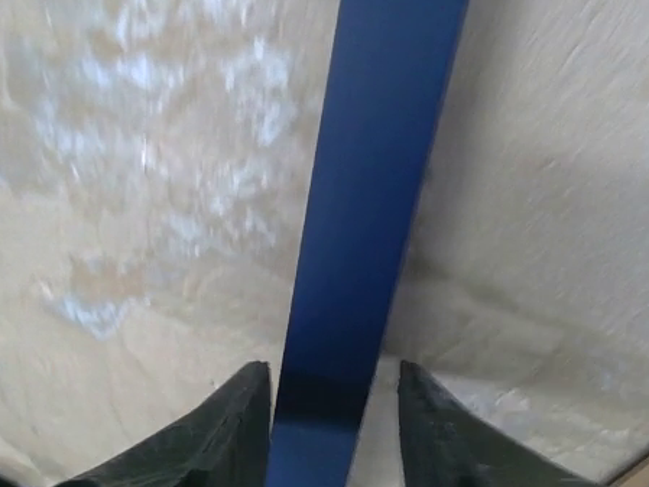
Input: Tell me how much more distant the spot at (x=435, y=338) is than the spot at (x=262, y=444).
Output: 2.3 cm.
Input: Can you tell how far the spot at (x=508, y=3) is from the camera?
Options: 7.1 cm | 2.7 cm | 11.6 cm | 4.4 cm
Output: 11.6 cm
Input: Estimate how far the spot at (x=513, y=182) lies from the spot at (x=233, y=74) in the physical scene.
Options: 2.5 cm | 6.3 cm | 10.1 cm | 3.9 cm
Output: 6.3 cm
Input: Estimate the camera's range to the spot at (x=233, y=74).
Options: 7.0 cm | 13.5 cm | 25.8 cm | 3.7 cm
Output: 13.5 cm
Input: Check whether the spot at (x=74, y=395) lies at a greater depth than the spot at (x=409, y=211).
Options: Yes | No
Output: Yes
